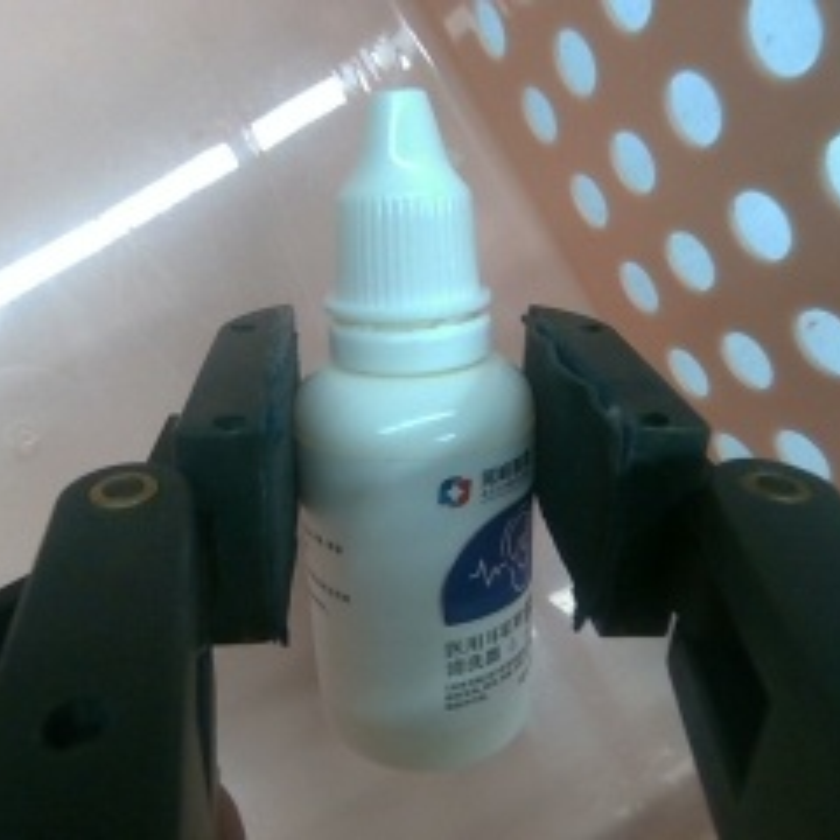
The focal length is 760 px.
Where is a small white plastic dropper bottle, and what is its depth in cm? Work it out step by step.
Position in the image: (411, 456)
Endpoints: (299, 428), (530, 428)
Size in the image = 530 - 299 = 231 px
Real size ≈ 2.8 cm
Distance = focal length × real size / size in the image = 760 × 2.8 / 231 = 9.2 cm
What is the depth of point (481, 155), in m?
0.133
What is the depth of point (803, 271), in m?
0.082
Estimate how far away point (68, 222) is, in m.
0.130
